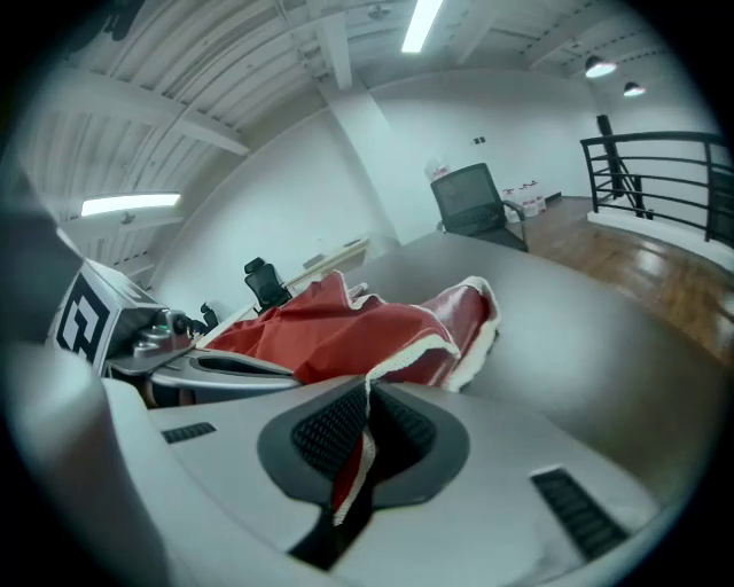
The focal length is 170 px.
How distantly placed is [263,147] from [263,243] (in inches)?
57.14

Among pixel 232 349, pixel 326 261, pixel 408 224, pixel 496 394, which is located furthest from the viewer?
pixel 408 224

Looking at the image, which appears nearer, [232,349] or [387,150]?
[232,349]

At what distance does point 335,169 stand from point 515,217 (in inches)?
107.90

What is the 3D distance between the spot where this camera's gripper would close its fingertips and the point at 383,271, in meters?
0.422

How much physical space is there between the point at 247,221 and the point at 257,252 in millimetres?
514

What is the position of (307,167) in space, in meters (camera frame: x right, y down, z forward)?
(-0.818, -1.677, 2.014)

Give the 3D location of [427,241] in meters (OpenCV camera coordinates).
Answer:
(0.202, -0.165, 0.557)

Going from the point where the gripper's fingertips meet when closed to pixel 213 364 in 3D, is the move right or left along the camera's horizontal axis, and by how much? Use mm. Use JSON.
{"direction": "left", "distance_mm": 120}

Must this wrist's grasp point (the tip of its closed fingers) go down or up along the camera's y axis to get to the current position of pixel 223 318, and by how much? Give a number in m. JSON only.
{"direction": "down", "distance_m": 0.518}

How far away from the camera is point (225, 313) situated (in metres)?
2.861

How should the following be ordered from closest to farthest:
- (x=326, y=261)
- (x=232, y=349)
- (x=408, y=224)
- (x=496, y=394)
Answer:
(x=496, y=394), (x=232, y=349), (x=326, y=261), (x=408, y=224)

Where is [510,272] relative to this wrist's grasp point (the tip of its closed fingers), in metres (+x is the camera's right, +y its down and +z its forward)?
(0.229, -0.081, 0.116)

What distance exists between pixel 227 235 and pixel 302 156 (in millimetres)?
1729

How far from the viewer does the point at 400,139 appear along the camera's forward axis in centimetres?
186.7

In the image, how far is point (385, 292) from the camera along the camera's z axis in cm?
37.5

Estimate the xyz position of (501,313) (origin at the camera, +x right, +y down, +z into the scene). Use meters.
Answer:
(0.162, 0.028, 0.177)

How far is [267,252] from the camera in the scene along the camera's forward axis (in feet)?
8.100

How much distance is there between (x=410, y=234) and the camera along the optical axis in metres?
2.206

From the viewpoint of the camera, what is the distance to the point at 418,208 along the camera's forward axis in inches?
82.81

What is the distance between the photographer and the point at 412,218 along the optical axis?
7.025 feet

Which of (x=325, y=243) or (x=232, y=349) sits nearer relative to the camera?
(x=232, y=349)

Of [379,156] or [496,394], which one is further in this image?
[379,156]

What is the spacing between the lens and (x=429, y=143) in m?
1.882

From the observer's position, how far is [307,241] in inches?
95.54

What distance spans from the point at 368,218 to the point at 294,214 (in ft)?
3.526

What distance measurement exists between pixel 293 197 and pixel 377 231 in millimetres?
1307
